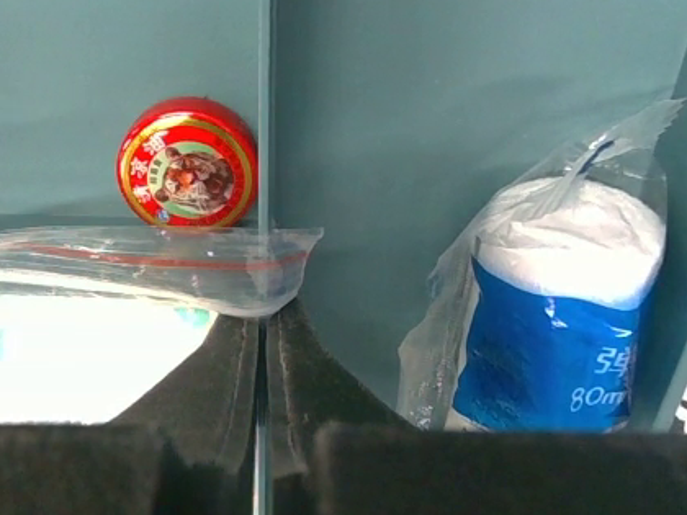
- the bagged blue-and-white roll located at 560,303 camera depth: 12.7 cm
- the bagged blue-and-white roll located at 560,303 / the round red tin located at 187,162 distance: 6.9 cm
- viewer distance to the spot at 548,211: 12.8 cm
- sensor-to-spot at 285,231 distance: 13.4 cm
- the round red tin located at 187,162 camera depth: 12.1 cm
